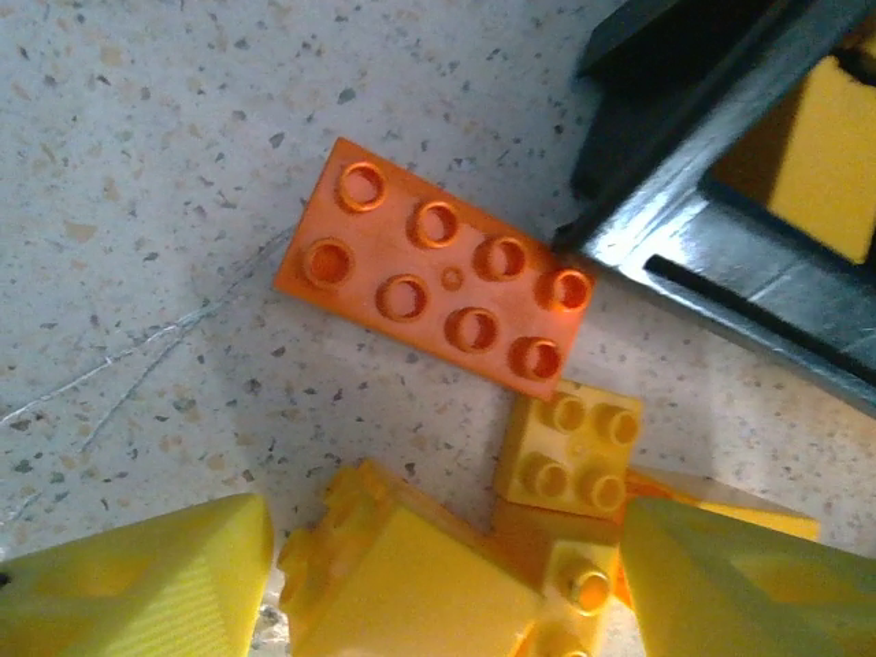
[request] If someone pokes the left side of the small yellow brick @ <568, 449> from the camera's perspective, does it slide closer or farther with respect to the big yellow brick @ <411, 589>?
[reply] farther
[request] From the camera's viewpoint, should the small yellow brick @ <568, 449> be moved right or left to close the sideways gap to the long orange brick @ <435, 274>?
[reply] left
